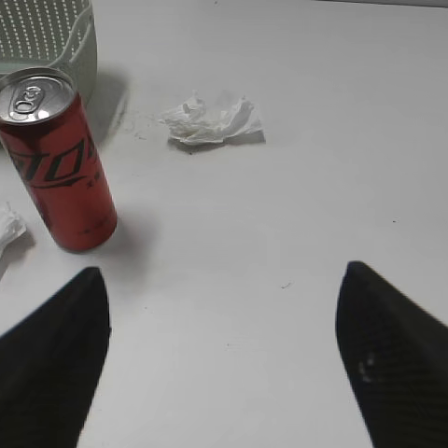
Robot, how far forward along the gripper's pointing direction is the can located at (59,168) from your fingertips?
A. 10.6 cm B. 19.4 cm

B

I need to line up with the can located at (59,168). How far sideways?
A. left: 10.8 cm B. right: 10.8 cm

A

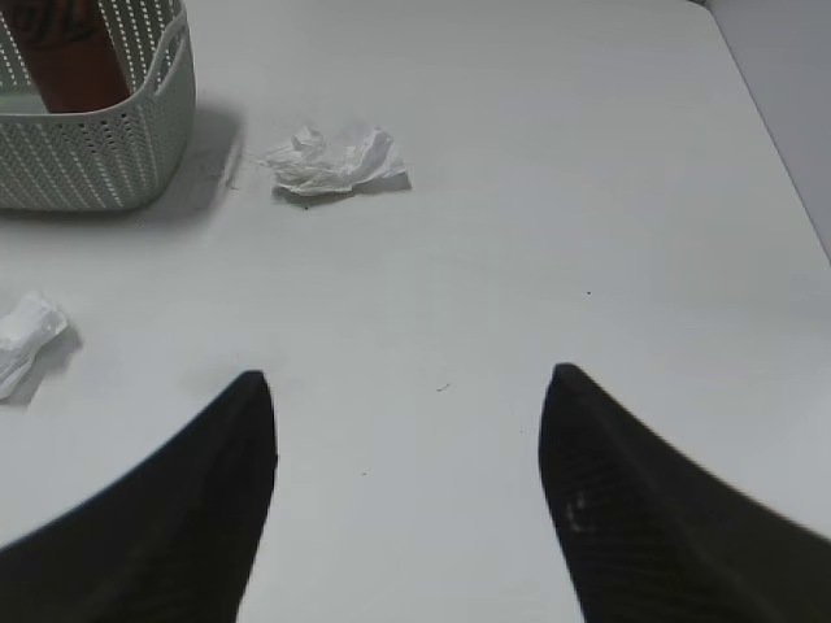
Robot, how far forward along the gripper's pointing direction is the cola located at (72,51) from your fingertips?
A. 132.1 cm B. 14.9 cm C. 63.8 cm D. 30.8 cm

D

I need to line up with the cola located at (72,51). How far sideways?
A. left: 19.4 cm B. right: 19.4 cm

A

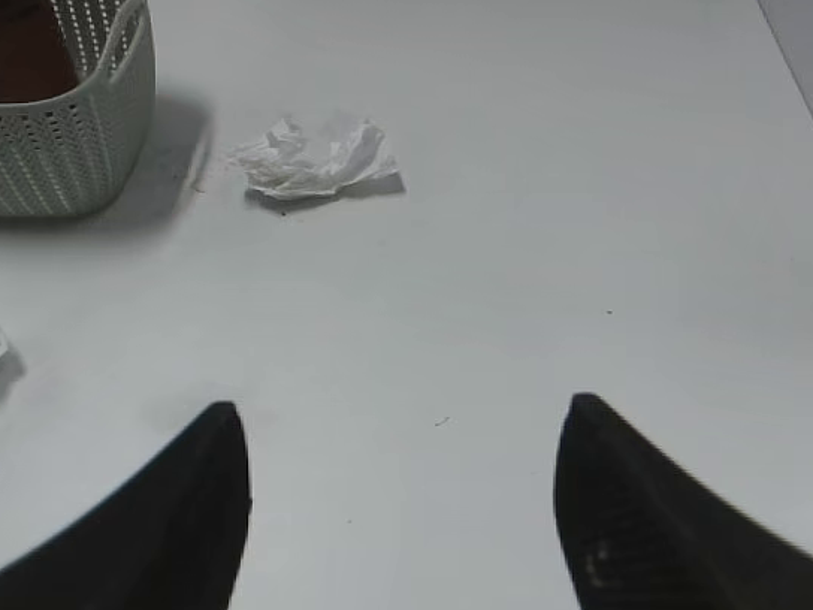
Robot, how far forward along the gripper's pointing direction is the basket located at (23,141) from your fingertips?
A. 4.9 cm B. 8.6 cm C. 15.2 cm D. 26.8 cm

D

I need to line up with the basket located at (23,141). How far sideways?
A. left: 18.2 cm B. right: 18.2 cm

A

